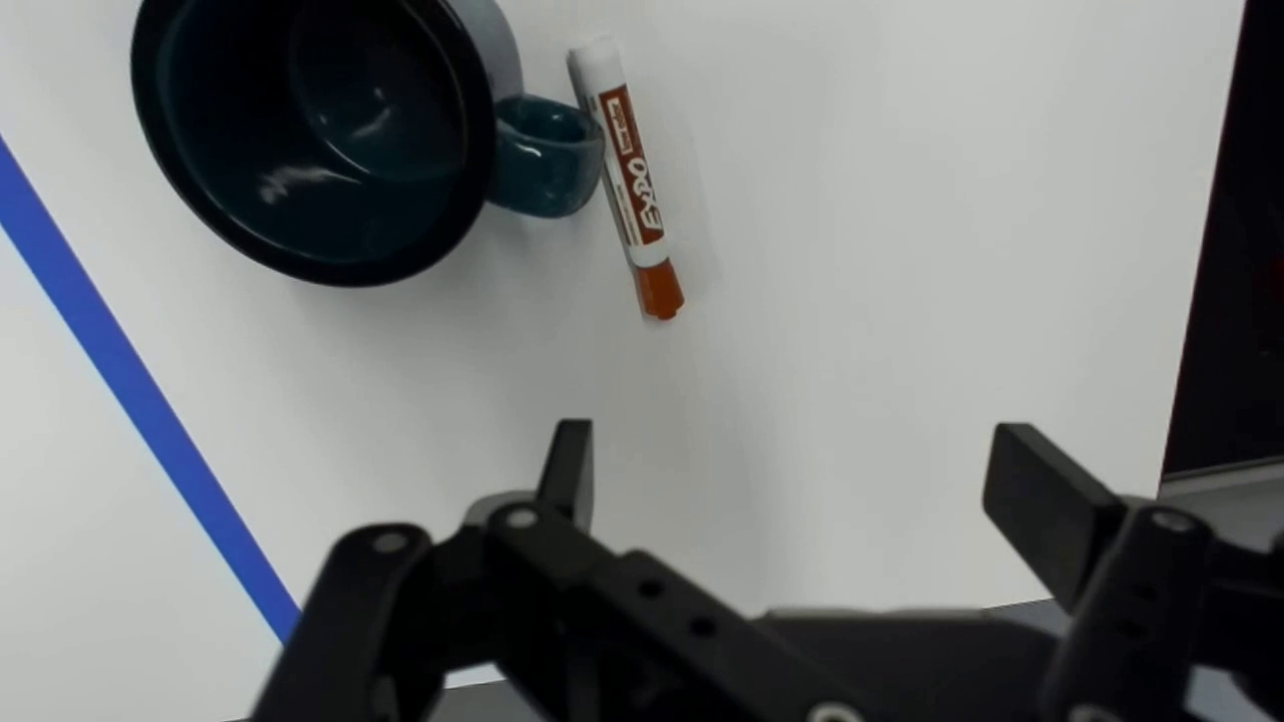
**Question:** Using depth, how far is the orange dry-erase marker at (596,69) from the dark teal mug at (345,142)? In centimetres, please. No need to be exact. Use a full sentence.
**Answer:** The dark teal mug at (345,142) lies at a distance from the orange dry-erase marker at (596,69) of about 10 cm.

